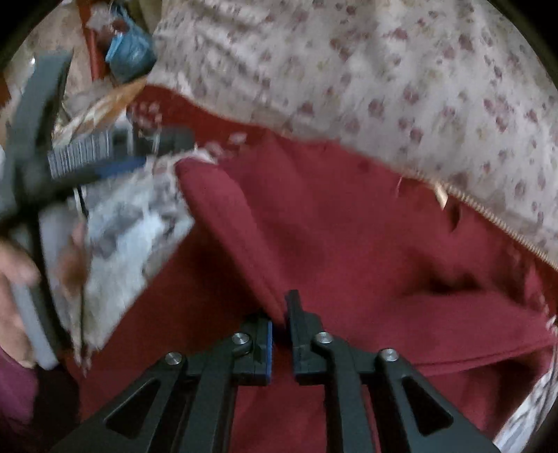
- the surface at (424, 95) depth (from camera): 19 cm
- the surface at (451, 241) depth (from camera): 15 cm
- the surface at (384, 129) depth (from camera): 25 cm
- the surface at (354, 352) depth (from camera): 7 cm
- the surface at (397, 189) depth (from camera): 20 cm
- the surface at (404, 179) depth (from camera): 21 cm
